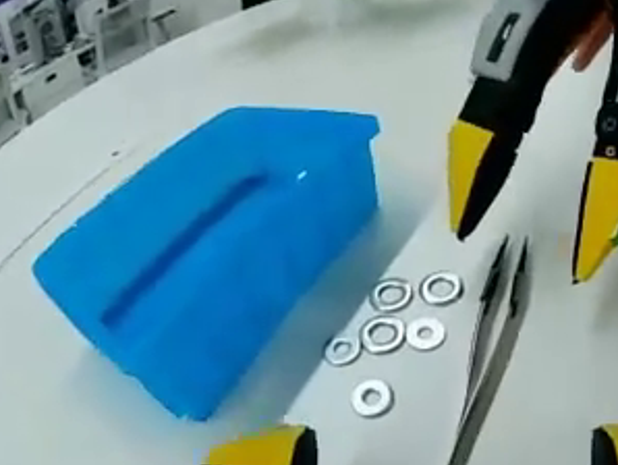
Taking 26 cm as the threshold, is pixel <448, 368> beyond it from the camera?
No
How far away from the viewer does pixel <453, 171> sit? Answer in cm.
Approximately 17.5 cm
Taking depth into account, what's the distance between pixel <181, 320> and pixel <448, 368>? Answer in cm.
Approximately 10.0 cm
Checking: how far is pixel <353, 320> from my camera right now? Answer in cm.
Approximately 18.8 cm
